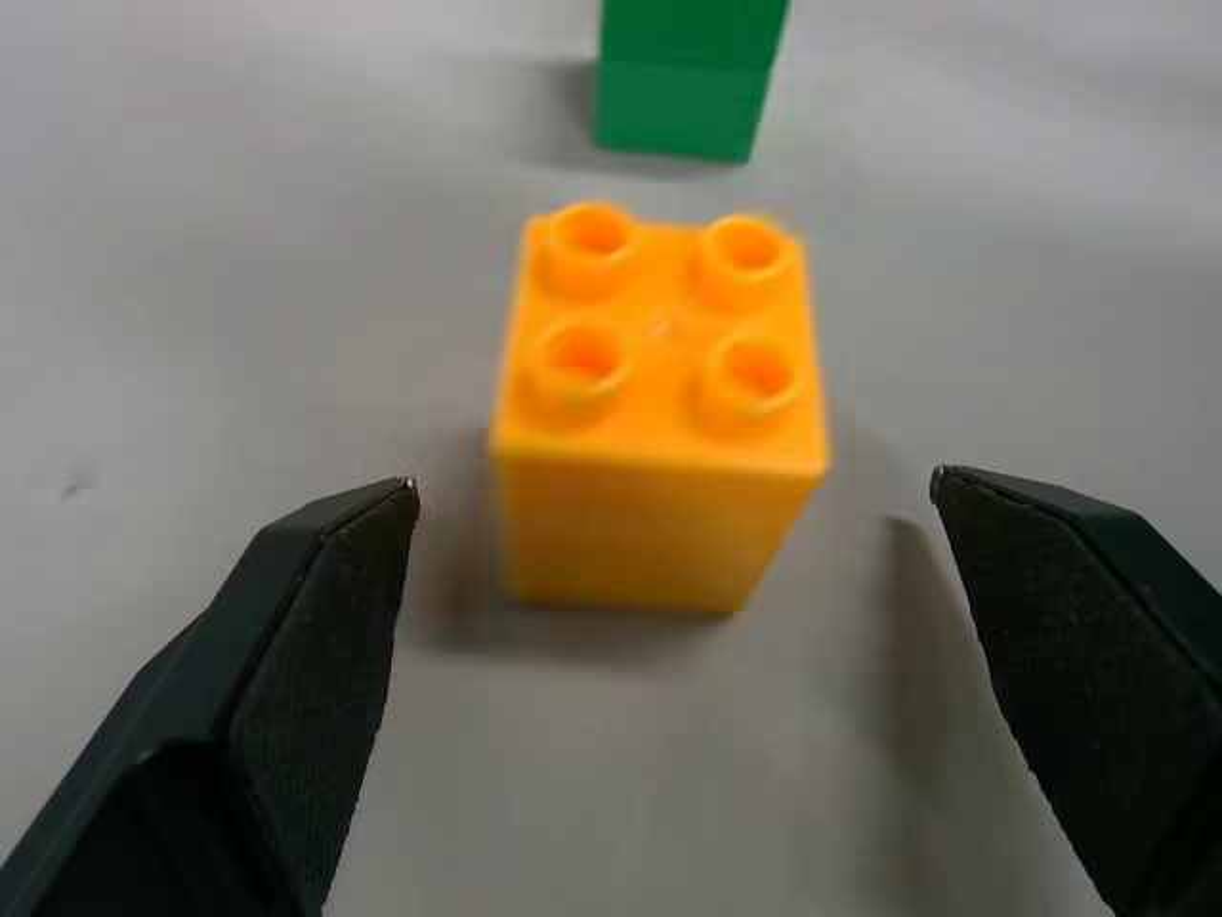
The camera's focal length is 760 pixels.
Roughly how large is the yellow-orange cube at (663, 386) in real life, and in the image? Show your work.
True size ~ 4.7 cm
Edges: (651, 608), (672, 227)
Size in the image = sqrt((672 - 651)**2 + (608 - 227)**2) = 382 px
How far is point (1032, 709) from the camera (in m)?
0.08
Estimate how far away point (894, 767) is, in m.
0.09
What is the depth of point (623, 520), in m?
0.08
